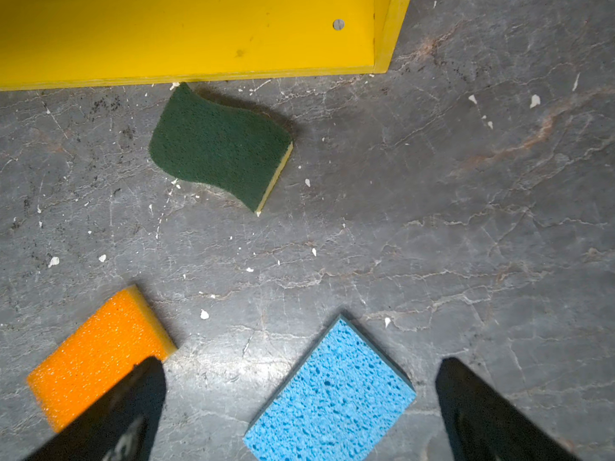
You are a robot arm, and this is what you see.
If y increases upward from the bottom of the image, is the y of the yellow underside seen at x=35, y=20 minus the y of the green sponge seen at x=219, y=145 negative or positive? positive
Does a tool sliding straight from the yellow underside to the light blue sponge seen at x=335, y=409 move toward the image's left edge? no
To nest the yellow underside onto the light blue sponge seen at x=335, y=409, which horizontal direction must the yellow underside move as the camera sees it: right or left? right
